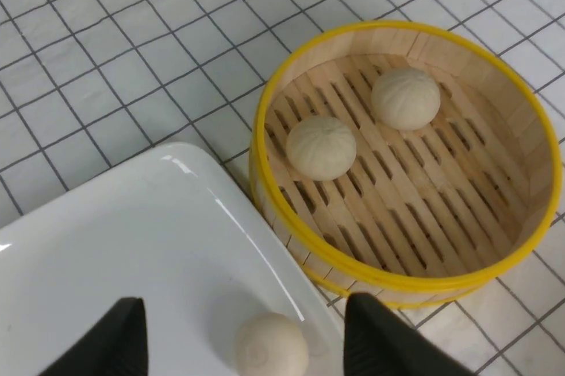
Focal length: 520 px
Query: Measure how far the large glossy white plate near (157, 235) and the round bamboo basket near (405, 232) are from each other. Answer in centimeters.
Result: Around 19.0 cm
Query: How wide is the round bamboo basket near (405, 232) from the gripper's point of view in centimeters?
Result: Around 22.0 cm
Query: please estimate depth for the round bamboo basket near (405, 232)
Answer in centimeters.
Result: Around 38.9 cm
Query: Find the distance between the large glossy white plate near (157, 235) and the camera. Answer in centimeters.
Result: Around 41.5 cm
